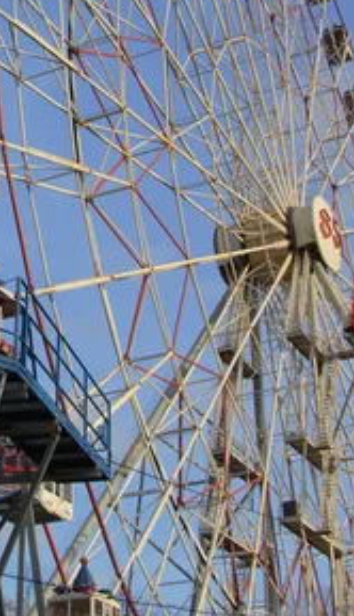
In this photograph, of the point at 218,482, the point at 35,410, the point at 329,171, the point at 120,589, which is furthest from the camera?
the point at 329,171

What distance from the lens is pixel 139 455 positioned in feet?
58.6

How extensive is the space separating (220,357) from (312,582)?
4628 mm

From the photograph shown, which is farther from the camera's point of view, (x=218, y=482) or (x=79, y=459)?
(x=218, y=482)

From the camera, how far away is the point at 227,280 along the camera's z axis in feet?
72.5

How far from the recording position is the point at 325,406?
925 inches

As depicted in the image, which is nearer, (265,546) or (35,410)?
(35,410)

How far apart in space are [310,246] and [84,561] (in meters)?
9.13

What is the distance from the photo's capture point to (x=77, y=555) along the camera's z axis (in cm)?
1621

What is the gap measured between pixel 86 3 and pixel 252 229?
635 centimetres

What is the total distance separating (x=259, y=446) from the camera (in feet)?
69.6

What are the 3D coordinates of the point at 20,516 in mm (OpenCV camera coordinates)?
(-1514, 2012, 12028)

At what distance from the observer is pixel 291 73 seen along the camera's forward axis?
25.1 meters

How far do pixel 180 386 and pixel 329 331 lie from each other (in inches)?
232

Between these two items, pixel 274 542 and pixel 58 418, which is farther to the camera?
pixel 274 542

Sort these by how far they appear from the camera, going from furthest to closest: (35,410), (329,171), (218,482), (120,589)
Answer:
(329,171) > (218,482) > (120,589) > (35,410)

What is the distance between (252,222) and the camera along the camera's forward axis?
22512 millimetres

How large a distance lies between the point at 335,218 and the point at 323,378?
147 inches

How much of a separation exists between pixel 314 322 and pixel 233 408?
2858 millimetres

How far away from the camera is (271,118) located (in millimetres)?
23668

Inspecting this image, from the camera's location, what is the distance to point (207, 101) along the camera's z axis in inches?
829

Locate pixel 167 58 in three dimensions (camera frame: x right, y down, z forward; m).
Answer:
(-0.15, -4.03, 19.81)

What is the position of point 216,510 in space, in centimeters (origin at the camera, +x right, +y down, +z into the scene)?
(61, 314, 1951)
